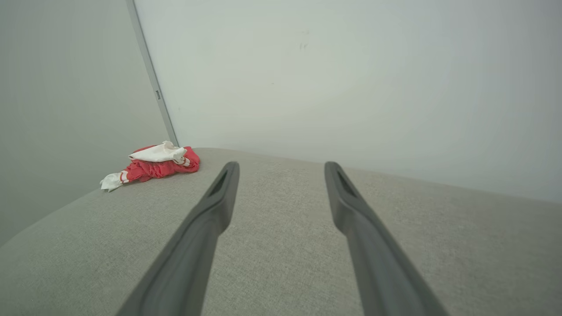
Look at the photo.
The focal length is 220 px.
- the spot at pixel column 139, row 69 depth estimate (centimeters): 86.6
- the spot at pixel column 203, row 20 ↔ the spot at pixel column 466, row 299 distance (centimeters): 87.1
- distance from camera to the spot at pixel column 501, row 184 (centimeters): 43.8
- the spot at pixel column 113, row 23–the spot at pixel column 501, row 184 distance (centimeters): 127.8
